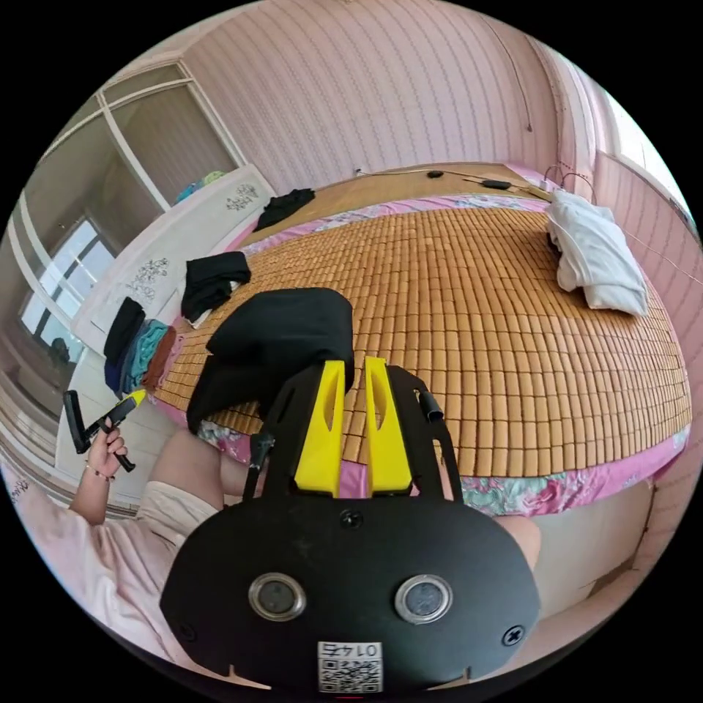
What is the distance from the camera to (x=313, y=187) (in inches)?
49.76

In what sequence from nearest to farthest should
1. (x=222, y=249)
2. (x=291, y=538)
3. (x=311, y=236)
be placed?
(x=291, y=538), (x=311, y=236), (x=222, y=249)

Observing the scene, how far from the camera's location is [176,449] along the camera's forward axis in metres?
0.348

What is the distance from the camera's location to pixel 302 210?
101.5 centimetres

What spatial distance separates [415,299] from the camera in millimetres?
369

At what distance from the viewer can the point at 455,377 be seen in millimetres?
268

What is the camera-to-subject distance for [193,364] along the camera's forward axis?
0.509 meters

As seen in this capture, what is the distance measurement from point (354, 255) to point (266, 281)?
11.67 inches

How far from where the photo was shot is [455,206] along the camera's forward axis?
1.755 ft

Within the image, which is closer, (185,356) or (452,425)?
(452,425)

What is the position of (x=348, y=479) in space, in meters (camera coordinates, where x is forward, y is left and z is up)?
(0.252, 0.007, -0.164)

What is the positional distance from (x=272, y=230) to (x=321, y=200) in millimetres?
348

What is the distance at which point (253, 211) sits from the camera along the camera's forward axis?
1.159m

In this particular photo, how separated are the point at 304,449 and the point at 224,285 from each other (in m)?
0.751

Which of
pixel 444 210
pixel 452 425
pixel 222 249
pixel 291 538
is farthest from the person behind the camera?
pixel 222 249

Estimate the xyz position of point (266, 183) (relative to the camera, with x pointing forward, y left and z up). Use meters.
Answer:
(1.205, 0.695, 1.392)

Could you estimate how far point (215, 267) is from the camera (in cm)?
61.0

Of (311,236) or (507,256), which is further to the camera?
(311,236)

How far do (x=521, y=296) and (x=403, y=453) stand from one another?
396 millimetres

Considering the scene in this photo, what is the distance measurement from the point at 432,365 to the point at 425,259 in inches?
10.87

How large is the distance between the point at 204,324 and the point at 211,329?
0.076 meters

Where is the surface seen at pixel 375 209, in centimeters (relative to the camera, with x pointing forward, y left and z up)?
(68.1, -8.6, 58.2)

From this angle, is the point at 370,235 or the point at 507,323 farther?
the point at 370,235
